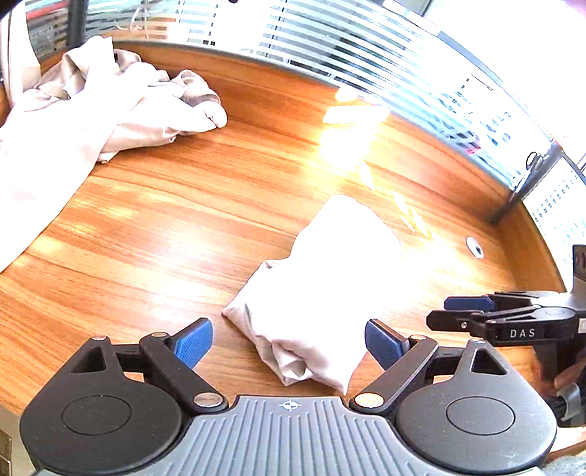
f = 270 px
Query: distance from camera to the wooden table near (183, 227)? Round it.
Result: about 32 centimetres
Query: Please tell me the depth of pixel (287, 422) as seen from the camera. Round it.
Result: about 5 centimetres
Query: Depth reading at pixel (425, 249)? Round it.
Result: about 46 centimetres
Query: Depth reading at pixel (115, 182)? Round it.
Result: about 32 centimetres
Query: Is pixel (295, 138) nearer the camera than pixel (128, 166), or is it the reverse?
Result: pixel (128, 166)
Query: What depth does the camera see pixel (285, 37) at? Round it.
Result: about 38 centimetres
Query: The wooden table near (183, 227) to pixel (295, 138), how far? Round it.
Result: about 32 centimetres
